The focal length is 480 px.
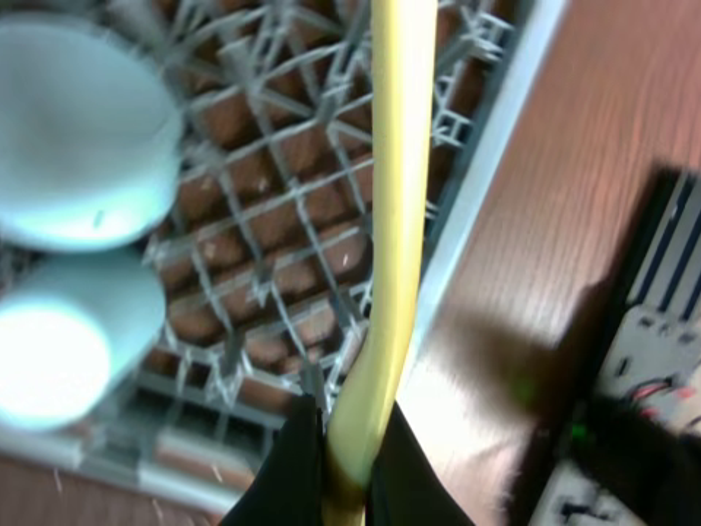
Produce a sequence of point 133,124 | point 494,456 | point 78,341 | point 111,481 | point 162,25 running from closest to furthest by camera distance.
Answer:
point 78,341, point 133,124, point 162,25, point 111,481, point 494,456

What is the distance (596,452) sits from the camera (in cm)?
33.7

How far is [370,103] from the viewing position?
309mm

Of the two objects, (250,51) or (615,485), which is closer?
(250,51)

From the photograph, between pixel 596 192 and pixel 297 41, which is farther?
pixel 596 192

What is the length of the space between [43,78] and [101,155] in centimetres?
4.3

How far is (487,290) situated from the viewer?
1.147 feet

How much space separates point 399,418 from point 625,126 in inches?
13.73

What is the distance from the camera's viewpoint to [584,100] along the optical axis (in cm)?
34.1

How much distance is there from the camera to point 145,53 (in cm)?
28.3

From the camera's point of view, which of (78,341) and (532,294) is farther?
(532,294)

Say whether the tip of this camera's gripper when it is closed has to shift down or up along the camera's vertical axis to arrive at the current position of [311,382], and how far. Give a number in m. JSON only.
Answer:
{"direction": "down", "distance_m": 0.049}

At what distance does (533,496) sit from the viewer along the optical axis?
0.373 m

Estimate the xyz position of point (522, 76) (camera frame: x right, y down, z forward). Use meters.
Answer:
(0.110, -0.120, 0.306)

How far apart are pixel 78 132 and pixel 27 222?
0.046m

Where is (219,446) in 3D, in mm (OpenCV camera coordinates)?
(-78, 109, 279)

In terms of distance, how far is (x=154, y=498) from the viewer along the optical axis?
0.333 m

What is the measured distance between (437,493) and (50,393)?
0.190 metres

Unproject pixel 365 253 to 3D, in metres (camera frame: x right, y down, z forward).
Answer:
(0.011, -0.007, 0.329)

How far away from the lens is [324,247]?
0.324m

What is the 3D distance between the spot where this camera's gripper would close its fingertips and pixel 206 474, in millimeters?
191

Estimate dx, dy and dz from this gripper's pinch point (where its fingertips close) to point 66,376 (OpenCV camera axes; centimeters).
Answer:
(-11.4, 1.3, 9.7)

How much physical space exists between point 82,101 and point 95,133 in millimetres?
19

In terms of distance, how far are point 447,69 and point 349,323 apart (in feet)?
0.594

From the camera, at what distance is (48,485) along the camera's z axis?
1.059ft

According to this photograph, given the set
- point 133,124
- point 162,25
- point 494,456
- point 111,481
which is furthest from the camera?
point 494,456

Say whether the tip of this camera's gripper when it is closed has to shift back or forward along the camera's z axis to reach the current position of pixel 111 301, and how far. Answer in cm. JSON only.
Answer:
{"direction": "forward", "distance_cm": 12.3}
